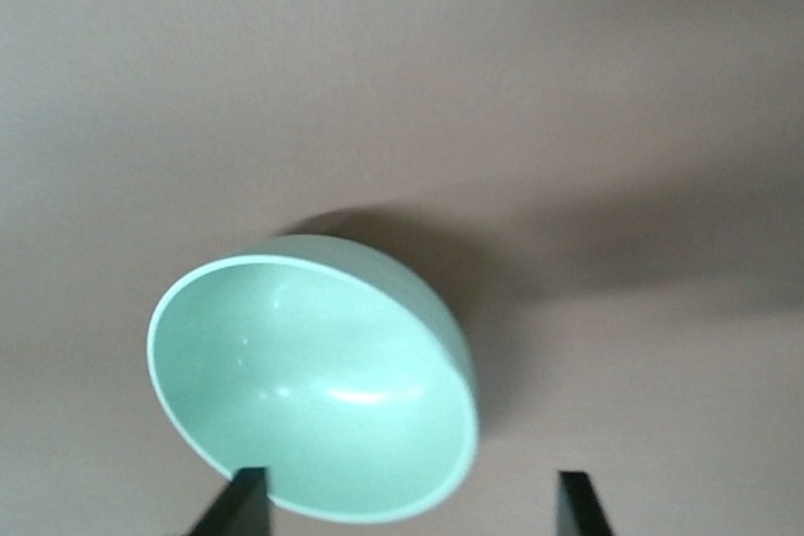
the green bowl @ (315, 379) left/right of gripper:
Left.
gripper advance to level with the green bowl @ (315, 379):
13.0 centimetres.
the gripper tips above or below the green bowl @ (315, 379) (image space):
Below.
